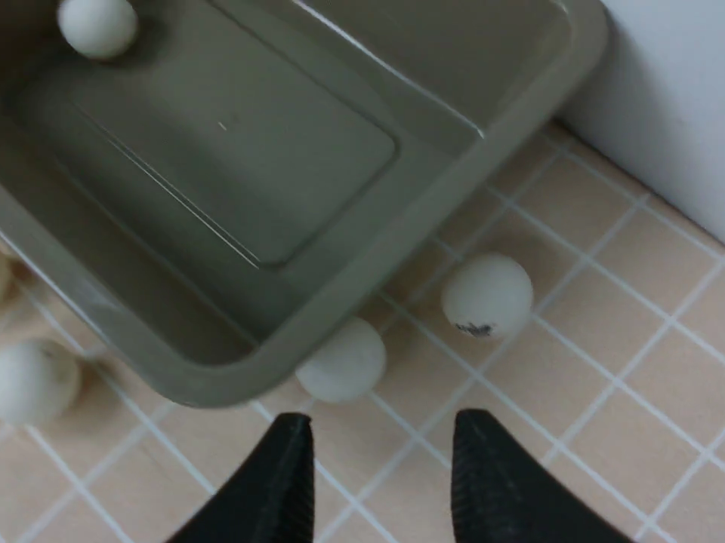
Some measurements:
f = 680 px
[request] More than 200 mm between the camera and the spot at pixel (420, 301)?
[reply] Yes.
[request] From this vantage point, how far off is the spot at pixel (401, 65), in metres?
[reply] Around 0.378 m.
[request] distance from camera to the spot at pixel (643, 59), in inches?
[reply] Around 11.5 in.
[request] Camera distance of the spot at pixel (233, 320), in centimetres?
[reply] Around 33.0 cm.
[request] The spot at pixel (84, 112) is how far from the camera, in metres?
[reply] Around 0.383 m.
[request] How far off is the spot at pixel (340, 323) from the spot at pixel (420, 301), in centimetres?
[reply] Around 9.8 cm.
